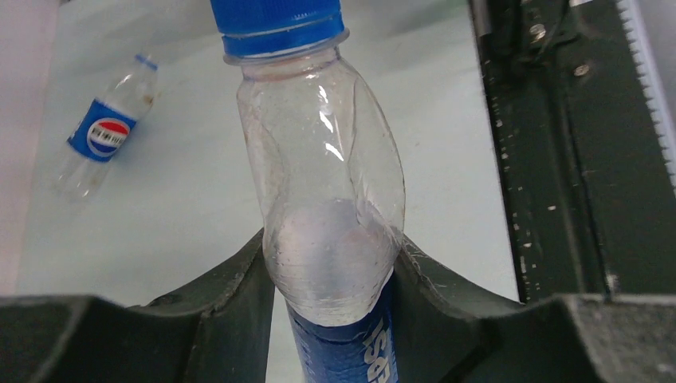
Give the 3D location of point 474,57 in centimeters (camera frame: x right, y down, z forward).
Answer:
(13.9, -13.9, 35.3)

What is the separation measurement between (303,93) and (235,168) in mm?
367

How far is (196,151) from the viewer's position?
0.46 metres

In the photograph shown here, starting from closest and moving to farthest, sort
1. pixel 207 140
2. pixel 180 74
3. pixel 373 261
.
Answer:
pixel 373 261
pixel 207 140
pixel 180 74

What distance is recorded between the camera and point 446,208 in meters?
0.33

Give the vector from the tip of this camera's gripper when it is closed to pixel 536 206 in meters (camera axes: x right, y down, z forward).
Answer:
(0.177, -0.005, 0.154)

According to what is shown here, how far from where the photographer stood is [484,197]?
0.32m

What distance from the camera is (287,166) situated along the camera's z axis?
8.6cm

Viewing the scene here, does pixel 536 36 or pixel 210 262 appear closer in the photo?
pixel 536 36

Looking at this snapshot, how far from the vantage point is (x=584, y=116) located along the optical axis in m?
0.30

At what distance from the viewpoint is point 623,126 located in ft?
0.95

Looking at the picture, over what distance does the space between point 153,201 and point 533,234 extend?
45.6cm

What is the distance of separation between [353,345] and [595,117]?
0.31 m

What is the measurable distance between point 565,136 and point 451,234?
5.29 inches

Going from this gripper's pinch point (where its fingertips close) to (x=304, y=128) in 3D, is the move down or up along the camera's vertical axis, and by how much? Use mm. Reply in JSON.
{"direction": "up", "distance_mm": 33}

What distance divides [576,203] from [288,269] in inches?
11.54

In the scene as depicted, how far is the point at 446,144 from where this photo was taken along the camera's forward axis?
345mm

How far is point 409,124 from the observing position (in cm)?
36.2

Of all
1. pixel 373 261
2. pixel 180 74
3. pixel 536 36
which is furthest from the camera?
pixel 180 74

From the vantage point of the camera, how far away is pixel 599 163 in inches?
11.47

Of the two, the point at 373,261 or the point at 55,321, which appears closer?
the point at 55,321

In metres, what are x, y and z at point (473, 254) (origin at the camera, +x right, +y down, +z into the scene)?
(0.123, 0.057, 0.316)

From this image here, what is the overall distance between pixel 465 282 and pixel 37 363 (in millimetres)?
81

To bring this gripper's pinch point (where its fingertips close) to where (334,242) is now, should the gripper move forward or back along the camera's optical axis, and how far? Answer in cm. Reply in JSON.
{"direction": "back", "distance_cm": 5.7}

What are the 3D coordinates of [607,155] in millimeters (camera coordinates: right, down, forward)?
(228, -32, 291)

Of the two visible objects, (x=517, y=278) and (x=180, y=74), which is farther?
(x=180, y=74)

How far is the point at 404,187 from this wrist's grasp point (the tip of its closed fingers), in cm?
21.3
